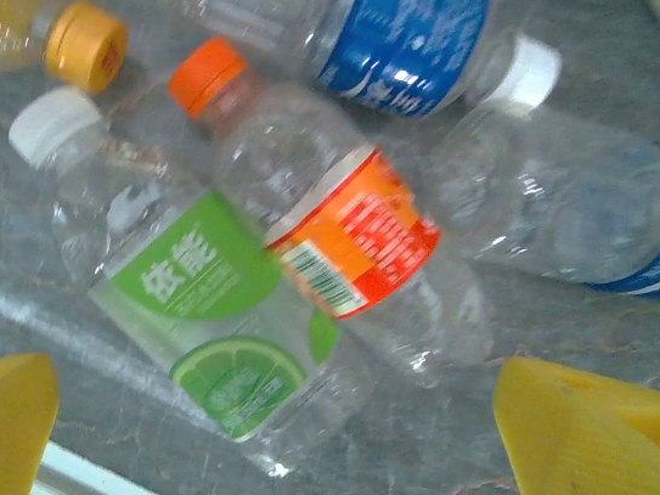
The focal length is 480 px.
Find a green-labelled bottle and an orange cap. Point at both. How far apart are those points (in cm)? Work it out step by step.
Green-labelled bottle: pixel (204, 314), depth ~ 16.0 cm
Orange cap: pixel (83, 44), depth ~ 17.1 cm
Gap across the image ~ 10.5 cm
Depth gap = 17.1 - 16.0 = 1.1 cm
Total distance = sqrt(gap across the image**2 + depth gap**2) = sqrt(10.5**2 + 1.1**2) = 10.6 cm
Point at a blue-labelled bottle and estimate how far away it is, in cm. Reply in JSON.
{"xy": [405, 13], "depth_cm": 16.2}
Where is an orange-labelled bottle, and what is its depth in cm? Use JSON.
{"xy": [356, 232], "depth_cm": 16.7}
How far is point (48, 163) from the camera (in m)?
0.17
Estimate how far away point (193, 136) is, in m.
0.22
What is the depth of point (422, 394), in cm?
22.8
